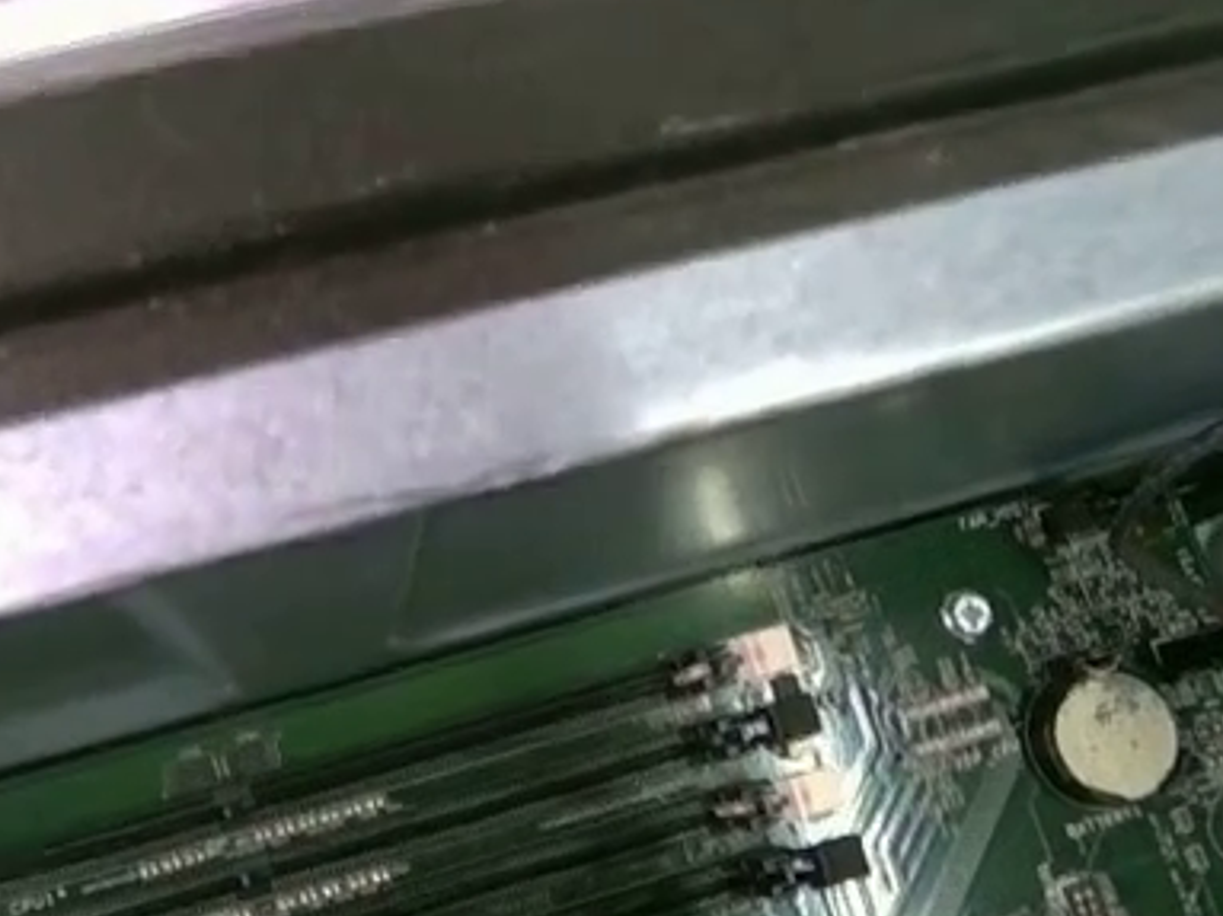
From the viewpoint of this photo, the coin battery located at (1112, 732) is 0.194 meters away.
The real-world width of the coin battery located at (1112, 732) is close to 0.023 meters.
